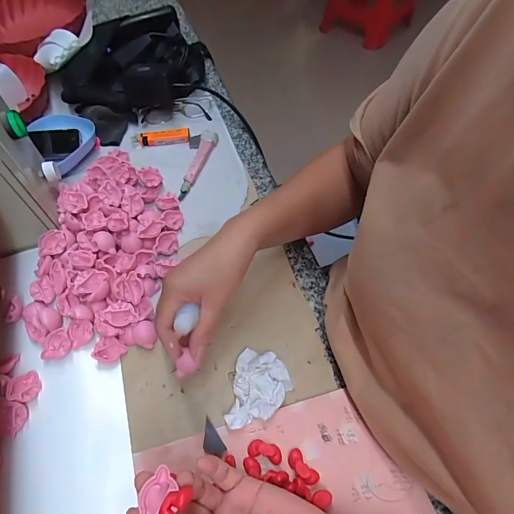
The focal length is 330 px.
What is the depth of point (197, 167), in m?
0.501
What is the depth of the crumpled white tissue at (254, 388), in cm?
33.7
